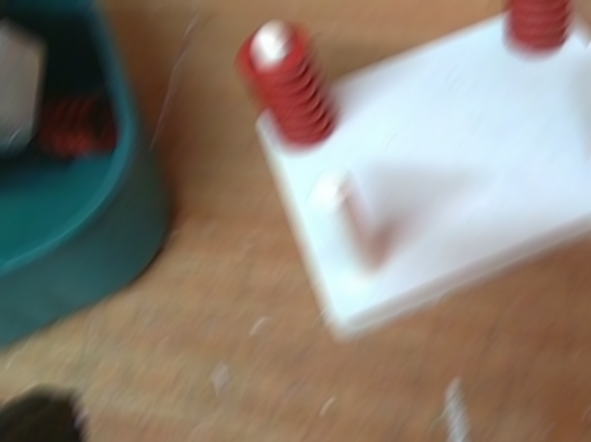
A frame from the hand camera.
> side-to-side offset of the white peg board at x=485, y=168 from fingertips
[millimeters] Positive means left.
-36
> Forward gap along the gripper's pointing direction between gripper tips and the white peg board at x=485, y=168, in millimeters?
198
